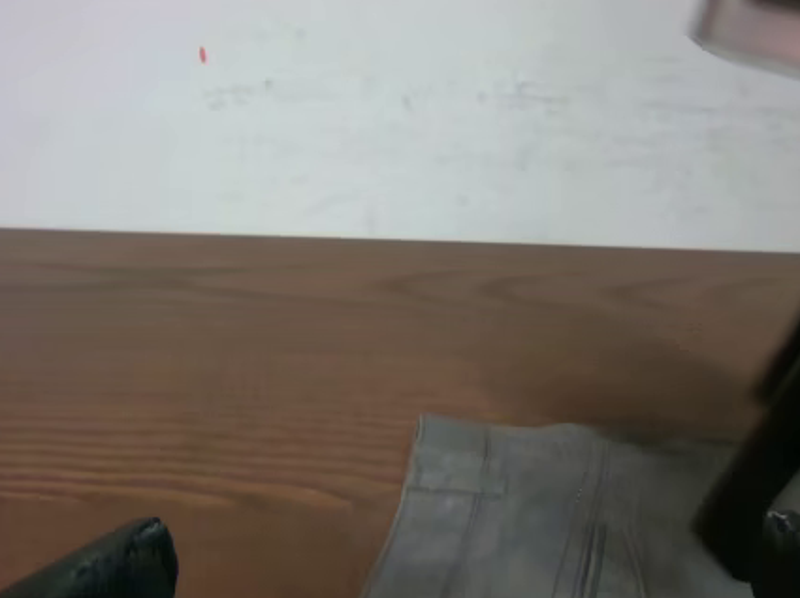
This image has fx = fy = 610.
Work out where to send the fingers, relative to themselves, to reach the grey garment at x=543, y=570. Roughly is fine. 4 cm to the right, 15 cm down, 14 cm forward.
